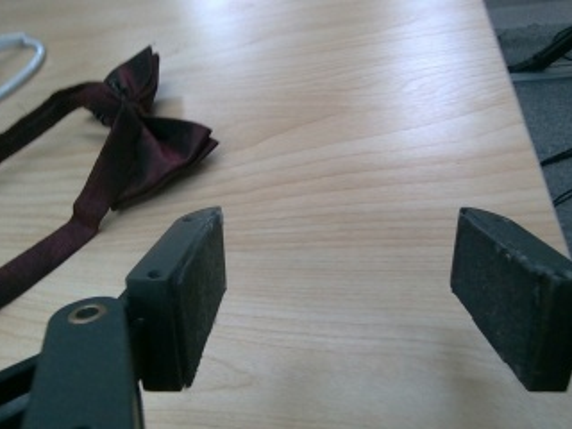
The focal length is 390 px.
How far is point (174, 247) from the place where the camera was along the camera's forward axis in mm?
83

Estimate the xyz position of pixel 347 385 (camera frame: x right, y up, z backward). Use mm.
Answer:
(19, -52, -117)

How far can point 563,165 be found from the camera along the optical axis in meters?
0.939

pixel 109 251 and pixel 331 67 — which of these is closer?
pixel 109 251

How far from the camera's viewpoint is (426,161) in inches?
6.51

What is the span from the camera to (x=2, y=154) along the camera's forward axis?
0.238 m

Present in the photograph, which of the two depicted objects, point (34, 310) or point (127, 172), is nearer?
point (34, 310)

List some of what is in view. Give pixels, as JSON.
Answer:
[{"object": "bow tie", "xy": [140, 143]}]

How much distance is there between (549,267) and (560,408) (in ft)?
0.199

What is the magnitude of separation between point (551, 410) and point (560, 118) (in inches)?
47.05

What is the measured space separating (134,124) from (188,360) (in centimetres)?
15.6

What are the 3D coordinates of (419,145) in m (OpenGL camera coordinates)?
(0.060, 0.031, -0.172)

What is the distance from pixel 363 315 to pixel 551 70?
4.514 ft

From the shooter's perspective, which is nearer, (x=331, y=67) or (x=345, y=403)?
(x=345, y=403)

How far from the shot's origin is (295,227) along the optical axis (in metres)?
0.159

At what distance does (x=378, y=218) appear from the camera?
15.3 centimetres

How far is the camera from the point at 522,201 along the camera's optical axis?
0.469ft

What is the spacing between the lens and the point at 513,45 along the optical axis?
4.121 feet
